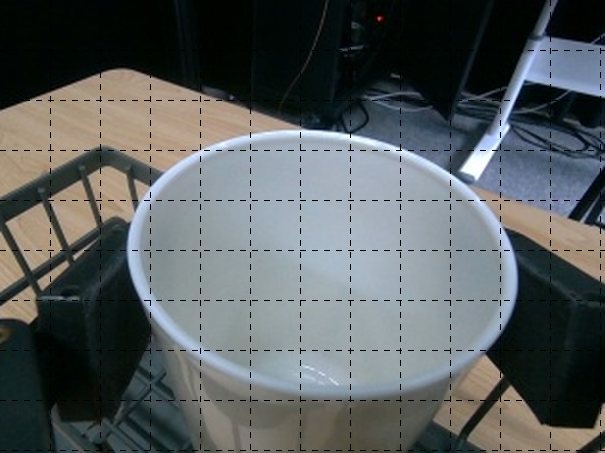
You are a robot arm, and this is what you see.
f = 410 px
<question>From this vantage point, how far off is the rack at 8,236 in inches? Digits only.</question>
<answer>6.0</answer>
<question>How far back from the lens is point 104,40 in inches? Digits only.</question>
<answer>45.3</answer>
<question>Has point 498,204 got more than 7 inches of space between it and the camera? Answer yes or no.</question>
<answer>Yes</answer>
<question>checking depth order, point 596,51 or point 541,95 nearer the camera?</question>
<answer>point 596,51</answer>
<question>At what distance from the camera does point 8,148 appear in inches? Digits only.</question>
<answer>14.1</answer>
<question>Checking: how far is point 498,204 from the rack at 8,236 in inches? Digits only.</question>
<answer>13.2</answer>
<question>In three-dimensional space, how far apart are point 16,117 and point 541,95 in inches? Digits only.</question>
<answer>72.2</answer>
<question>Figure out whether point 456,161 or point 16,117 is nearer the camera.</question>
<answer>point 16,117</answer>
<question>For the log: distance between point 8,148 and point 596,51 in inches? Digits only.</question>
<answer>62.5</answer>
